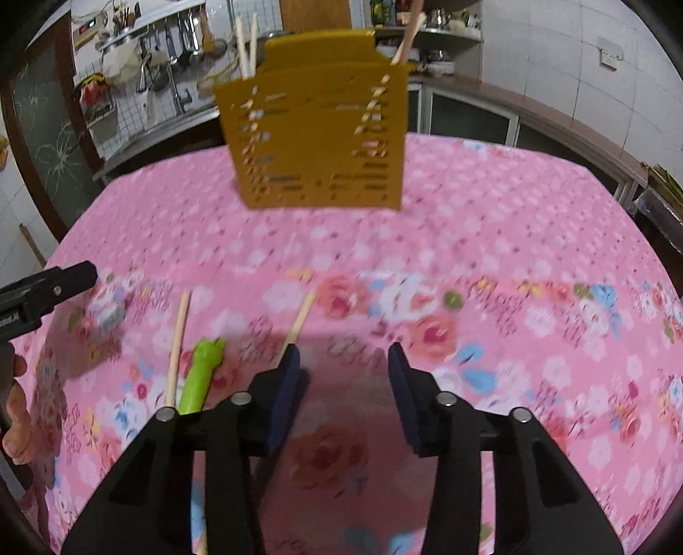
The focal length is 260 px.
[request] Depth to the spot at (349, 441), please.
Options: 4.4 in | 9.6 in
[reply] 4.4 in
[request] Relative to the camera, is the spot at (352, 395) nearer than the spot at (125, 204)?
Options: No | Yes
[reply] Yes
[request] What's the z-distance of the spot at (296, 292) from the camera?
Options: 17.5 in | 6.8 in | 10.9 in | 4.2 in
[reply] 6.8 in
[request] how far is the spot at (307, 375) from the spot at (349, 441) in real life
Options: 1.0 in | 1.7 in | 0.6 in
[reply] 1.7 in
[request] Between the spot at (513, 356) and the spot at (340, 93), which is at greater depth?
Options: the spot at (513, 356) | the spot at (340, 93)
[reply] the spot at (340, 93)
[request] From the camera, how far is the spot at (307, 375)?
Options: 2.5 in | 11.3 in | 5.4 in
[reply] 5.4 in
